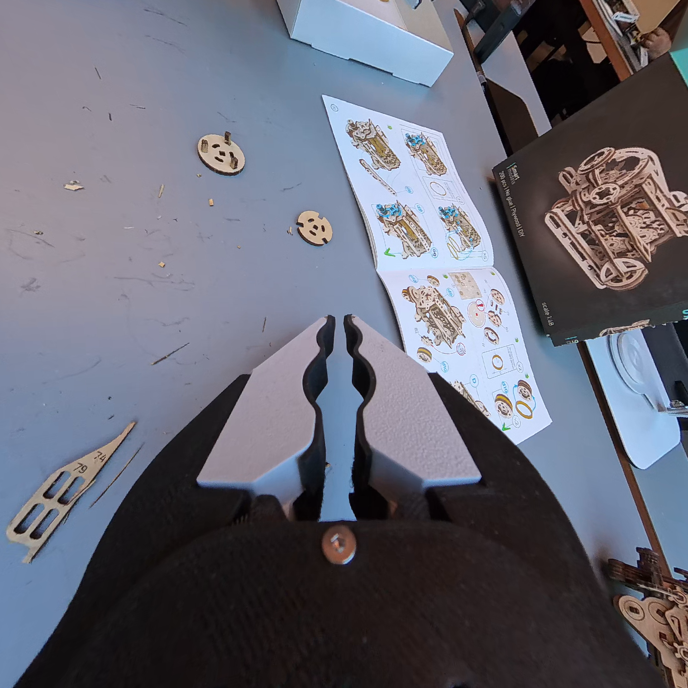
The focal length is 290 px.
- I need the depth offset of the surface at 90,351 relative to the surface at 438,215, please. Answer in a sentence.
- I'd say -131 mm.
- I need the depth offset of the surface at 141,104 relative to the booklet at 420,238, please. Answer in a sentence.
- I'd say -71 mm.
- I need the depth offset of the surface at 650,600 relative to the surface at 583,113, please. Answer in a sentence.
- I'd say -54 mm.
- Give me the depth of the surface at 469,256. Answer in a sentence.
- The depth is 260 mm.
